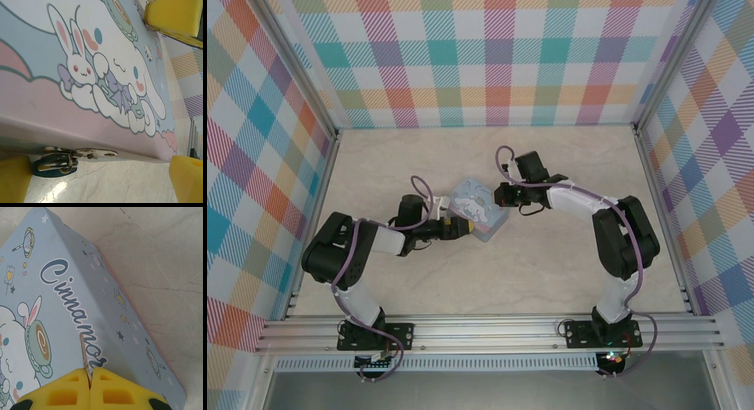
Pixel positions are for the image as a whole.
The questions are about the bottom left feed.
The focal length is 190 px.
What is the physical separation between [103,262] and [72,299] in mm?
75

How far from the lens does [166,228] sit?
160 millimetres

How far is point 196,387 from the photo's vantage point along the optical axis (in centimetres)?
14.2

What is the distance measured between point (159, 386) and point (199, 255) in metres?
0.102

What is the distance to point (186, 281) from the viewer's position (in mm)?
151

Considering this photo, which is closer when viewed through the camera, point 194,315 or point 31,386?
point 31,386

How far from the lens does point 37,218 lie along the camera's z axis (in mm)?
131

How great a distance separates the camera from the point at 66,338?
109mm

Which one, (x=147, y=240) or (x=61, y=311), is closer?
(x=61, y=311)

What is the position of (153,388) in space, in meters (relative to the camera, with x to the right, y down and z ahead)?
(0.028, 0.043, 0.103)

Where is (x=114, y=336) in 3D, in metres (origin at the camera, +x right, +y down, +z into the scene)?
(0.007, 0.015, 0.100)

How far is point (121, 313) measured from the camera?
0.436 ft

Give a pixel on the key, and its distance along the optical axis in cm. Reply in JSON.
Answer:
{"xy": [85, 353], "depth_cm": 9.8}

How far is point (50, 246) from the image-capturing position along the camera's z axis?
0.122 m

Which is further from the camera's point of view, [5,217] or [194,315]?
[5,217]

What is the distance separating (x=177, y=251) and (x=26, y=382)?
0.501ft

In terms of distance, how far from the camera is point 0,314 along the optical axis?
14.5 centimetres

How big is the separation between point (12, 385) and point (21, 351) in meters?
0.028
